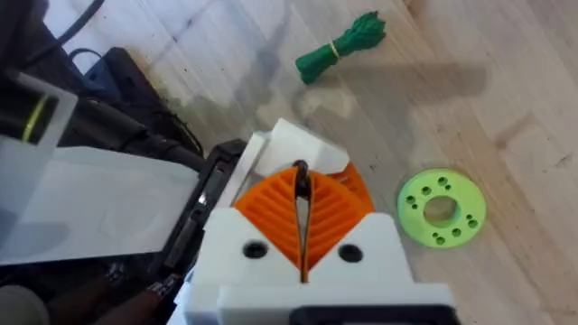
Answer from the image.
Q: how far away is the green vegetable near column 342, row 45 from the camera in this shot
(in m)
A: About 0.338 metres
Q: Compare the depth of the spot at column 542, row 54 and the spot at column 118, row 63; which is closer to the camera?
A: The spot at column 542, row 54
Q: How far away from the viewer does the spot at column 23, row 251 sit, in m?
A: About 0.139 metres
Q: How far off is the spot at column 535, row 42 from whoever took this picture, in m?
A: About 0.322 metres
Q: What is the depth value of the spot at column 485, row 109, in m?
A: About 0.344 metres
Q: Distance of the spot at column 427, row 291 from camera < 0.22 metres? (yes/no)
A: Yes
